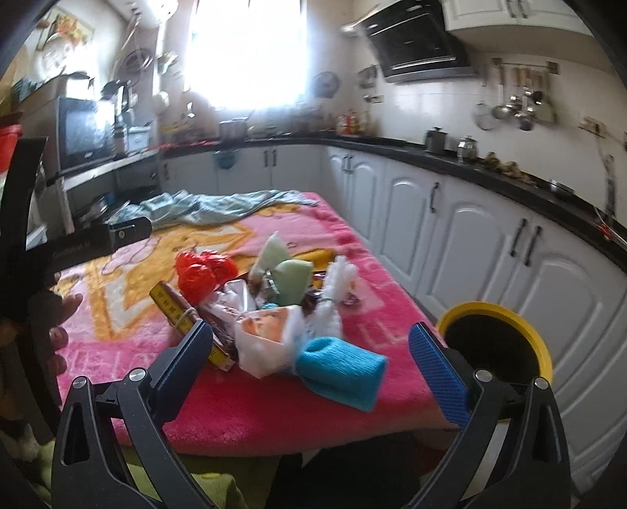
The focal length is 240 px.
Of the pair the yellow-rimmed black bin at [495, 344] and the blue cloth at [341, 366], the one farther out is the yellow-rimmed black bin.
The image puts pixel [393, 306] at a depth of 0.35 m.
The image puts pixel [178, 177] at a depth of 1.50 m.
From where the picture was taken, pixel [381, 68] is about 1.45 m away.
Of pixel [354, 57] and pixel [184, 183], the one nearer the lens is pixel [184, 183].
